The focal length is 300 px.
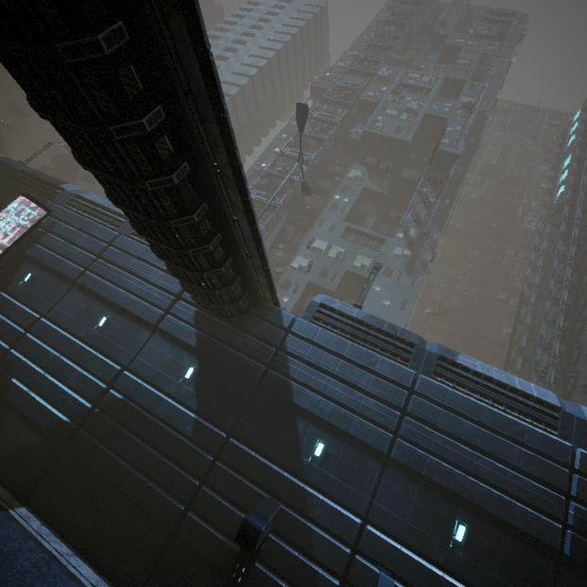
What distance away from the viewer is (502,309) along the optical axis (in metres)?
54.5

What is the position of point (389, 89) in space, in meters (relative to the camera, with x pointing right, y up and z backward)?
(12.95, 27.50, -40.88)

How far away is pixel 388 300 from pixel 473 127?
97.7 ft

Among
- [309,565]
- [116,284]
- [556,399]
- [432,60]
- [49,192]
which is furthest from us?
[432,60]

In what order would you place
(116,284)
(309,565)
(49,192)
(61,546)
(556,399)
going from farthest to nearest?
(49,192) > (116,284) > (556,399) > (61,546) > (309,565)

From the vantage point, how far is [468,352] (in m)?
50.9

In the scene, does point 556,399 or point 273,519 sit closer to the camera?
point 273,519

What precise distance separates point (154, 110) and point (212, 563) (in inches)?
548

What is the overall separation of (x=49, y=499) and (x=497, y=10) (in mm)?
87571

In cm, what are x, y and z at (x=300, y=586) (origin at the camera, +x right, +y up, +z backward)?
(23, -983, -1018)

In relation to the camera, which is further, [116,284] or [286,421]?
[116,284]

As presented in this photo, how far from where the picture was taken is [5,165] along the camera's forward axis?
75.1 ft

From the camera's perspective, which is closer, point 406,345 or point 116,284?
point 406,345

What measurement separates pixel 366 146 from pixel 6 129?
187ft

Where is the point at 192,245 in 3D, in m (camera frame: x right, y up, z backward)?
(-3.10, 1.47, -9.30)

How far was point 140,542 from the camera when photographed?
36.9ft

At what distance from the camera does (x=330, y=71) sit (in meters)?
47.8

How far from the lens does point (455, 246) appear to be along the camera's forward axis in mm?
61949

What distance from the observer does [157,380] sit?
46.0 ft

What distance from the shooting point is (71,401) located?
13688 mm

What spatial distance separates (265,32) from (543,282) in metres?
64.9

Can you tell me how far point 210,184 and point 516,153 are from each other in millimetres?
87210

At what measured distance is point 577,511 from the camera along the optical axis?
10.5 m
